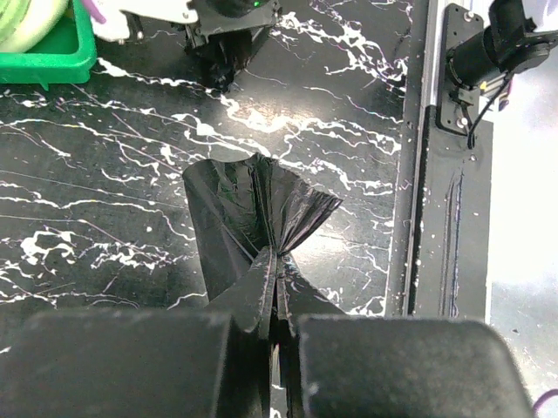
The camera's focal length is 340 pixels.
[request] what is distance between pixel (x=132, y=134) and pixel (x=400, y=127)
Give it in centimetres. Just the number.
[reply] 34
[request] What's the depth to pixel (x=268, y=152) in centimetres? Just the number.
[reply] 39
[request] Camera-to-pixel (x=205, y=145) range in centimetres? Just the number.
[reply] 37
